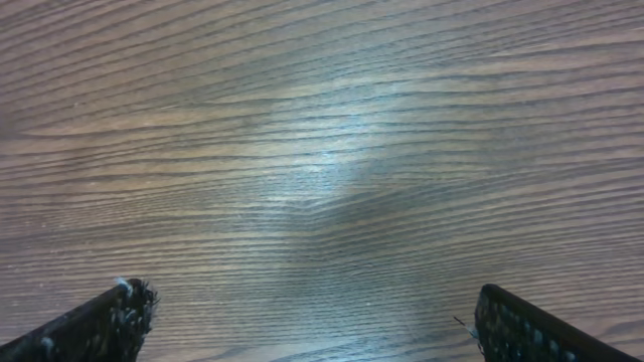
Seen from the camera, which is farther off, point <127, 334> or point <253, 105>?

point <253, 105>

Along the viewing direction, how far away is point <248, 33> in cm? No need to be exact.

21

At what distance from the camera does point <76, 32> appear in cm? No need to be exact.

22

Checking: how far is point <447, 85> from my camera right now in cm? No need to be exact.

20

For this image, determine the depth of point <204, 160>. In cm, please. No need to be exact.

21

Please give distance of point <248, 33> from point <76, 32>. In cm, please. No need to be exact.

12

